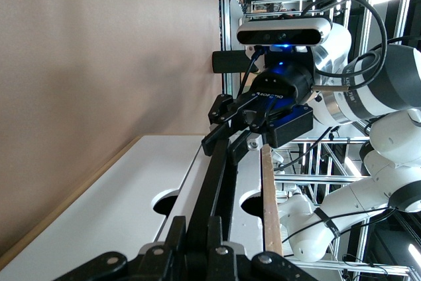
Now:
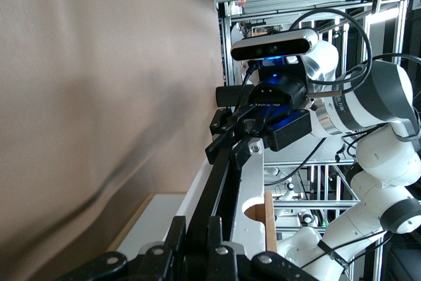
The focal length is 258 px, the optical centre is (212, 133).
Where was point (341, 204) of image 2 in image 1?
[332, 179]
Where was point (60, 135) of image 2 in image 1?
[29, 31]
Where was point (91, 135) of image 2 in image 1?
[70, 48]
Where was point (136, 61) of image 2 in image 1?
out of view
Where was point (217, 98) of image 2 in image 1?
[213, 63]
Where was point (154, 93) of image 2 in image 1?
[146, 31]
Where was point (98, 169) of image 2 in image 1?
[78, 89]
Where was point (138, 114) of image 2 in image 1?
[127, 46]
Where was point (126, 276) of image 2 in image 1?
on the gripper
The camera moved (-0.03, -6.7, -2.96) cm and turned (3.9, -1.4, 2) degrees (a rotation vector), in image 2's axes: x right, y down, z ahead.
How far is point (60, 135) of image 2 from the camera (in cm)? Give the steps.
Same point in image 1: (29, 31)
Lens distortion: small
Without the rotation = (29, 31) rotated by (-3.9, 1.4, -2) degrees = (39, 58)
Shift in y = 58 - 135 = -77 px
Pixels from centre = 58 - 133 = -75 px
Depth = (focal length * move down - pixels from centre * move ahead) / shift = (258 * (-6.7) - (-75) * (-2.96)) / (-77) = (-1728.6 - 222) / (-77) = -1950.6 / (-77) = 25.3 cm
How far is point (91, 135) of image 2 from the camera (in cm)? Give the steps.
Same point in image 1: (70, 48)
Lens distortion: small
Without the rotation = (70, 48) rotated by (-3.9, 1.4, -2) degrees = (78, 73)
Shift in y = 73 - 135 = -62 px
Pixels from centre = 73 - 133 = -60 px
Depth = (focal length * move down - pixels from centre * move ahead) / shift = (258 * (-6.7) - (-60) * (-2.96)) / (-62) = (-1728.6 - 177.6) / (-62) = -1906.2 / (-62) = 30.7 cm
